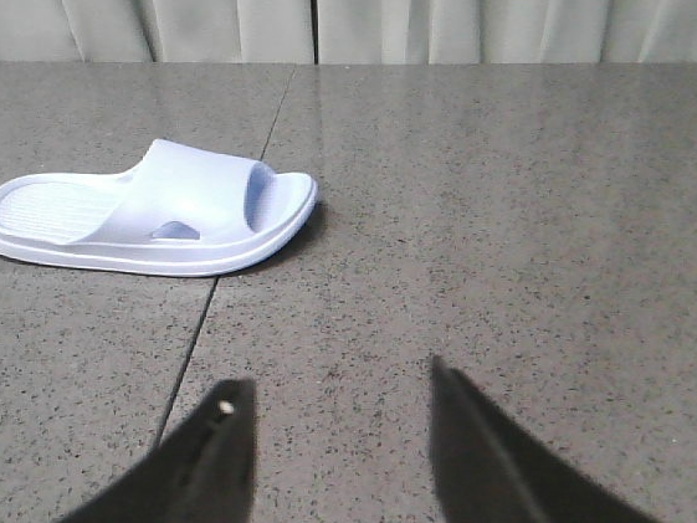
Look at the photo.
Operator: Which is at less depth: the point at (106, 57) or the point at (162, 145)? Return JSON.
Robot: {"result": "point at (162, 145)"}
Operator: Depth to the point at (83, 316), please. Report lengths in centimetres. Return JSON.
Robot: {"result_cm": 37.9}
Operator: which one is more distant the point at (97, 348) or the point at (592, 260)
Return JSON.
Robot: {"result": "point at (592, 260)"}
Operator: Would you say the point at (185, 160) is behind the point at (102, 365), depth-wise, from the camera's view? Return JSON.
Robot: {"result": true}
